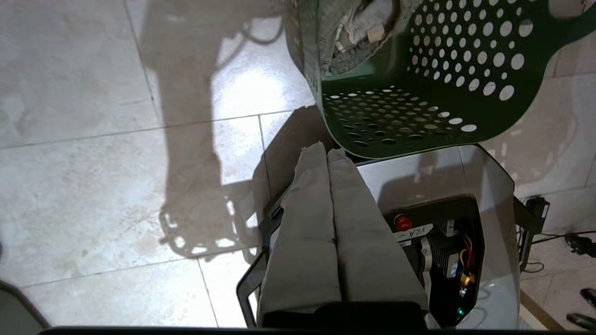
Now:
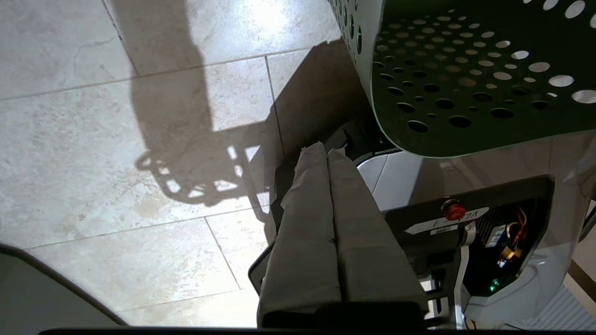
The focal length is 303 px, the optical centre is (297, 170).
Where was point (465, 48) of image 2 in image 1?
[398, 106]
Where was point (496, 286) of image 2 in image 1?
[461, 315]
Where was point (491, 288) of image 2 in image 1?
[458, 318]
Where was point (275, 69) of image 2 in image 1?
[266, 125]
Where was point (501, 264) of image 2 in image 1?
[462, 293]
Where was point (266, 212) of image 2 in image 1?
[254, 255]
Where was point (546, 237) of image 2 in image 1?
[489, 260]
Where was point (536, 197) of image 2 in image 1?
[469, 217]
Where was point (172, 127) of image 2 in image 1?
[180, 170]
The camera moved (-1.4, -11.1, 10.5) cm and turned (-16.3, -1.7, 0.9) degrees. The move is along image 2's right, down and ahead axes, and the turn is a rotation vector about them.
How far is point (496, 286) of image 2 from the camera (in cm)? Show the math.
In image 1: (461, 315)
Lens distortion: small
Corrected for the turn = (461, 315) rotated by (16.3, 1.7, -0.9) degrees = (460, 218)
Disparity in y = 218 - 286 = -68 px
Pixels from centre = 218 - 170 = 48 px
Depth = (focal length * move down - pixels from centre * move ahead) / disparity = (303 * (-11.1) - 48 * 10.5) / (-68) = (-3363.3 - 504) / (-68) = -3867.3 / (-68) = 56.9 cm
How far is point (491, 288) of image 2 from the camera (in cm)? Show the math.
In image 1: (458, 318)
Lens distortion: small
Corrected for the turn = (458, 318) rotated by (16.3, 1.7, -0.9) degrees = (456, 221)
Disparity in y = 221 - 288 = -67 px
Pixels from centre = 221 - 170 = 51 px
Depth = (focal length * move down - pixels from centre * move ahead) / disparity = (303 * (-11.1) - 51 * 10.5) / (-67) = (-3363.3 - 535.5) / (-67) = -3898.8 / (-67) = 58.2 cm
